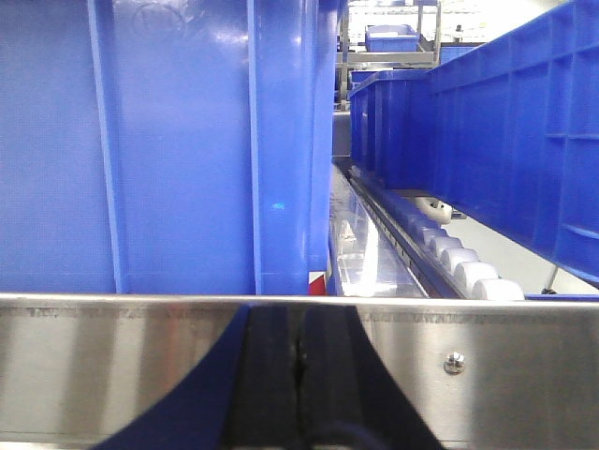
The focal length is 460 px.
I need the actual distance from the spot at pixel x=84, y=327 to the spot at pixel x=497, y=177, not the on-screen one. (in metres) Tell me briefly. About 0.339 meters, straight-line.
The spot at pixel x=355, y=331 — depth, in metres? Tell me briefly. That's 0.093 meters.
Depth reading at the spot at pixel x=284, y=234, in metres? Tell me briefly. Estimated at 0.236 meters.
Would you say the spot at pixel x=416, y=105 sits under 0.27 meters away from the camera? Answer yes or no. No
